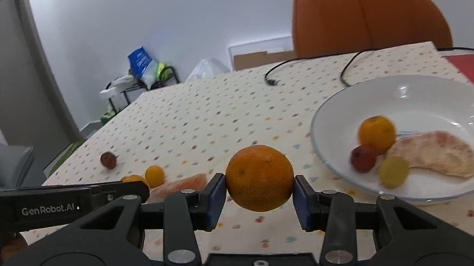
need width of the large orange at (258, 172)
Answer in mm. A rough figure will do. 33 millimeters
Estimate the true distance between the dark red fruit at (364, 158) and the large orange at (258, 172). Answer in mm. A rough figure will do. 133 millimeters
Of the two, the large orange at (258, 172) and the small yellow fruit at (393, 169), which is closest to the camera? the large orange
